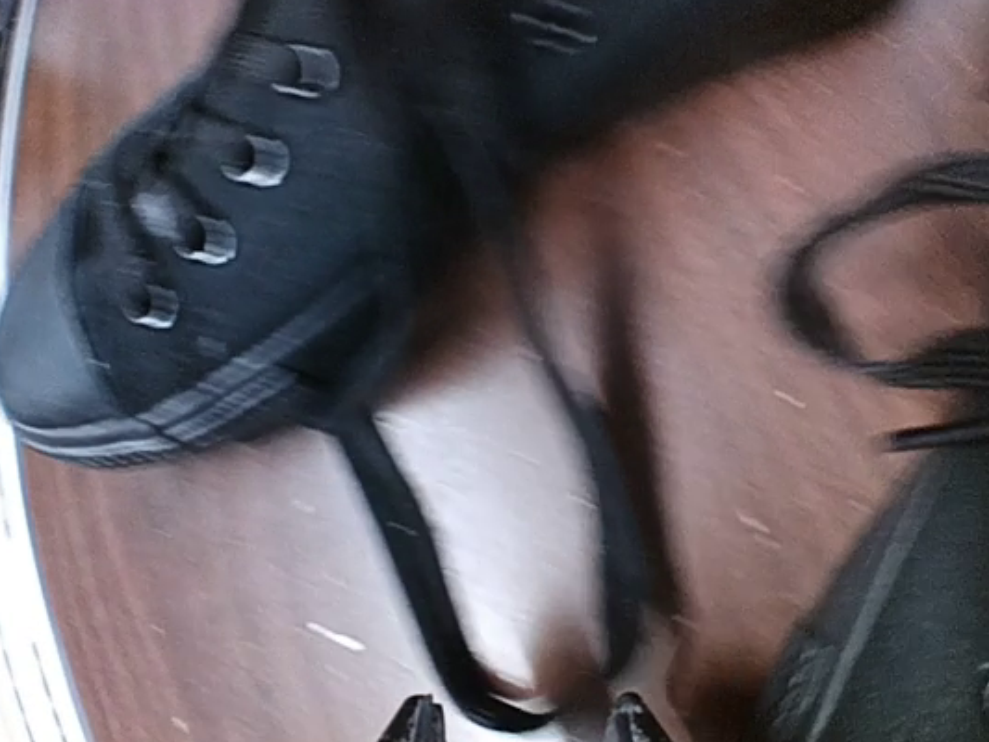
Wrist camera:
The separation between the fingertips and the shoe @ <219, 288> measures 3.5 inches.
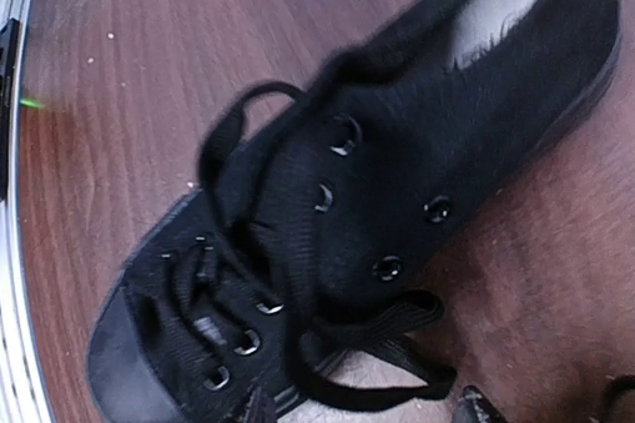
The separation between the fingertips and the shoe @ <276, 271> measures 1.6 inches.
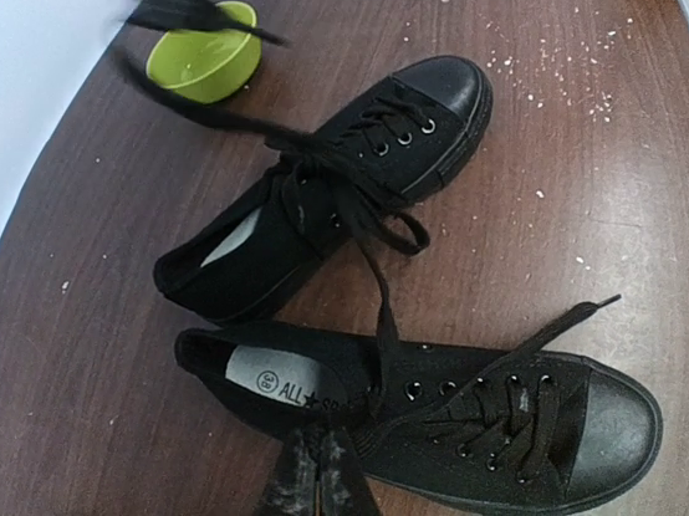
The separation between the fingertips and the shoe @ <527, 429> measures 4.7 inches.
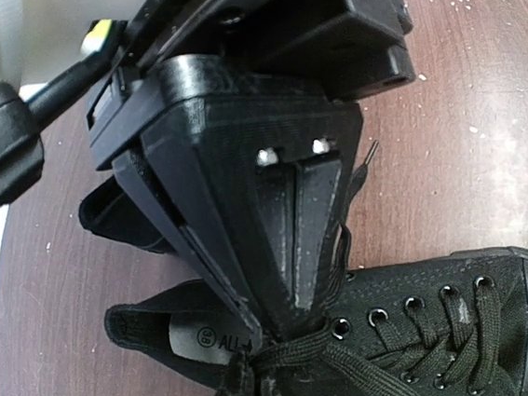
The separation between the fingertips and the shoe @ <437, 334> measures 2.9 inches.
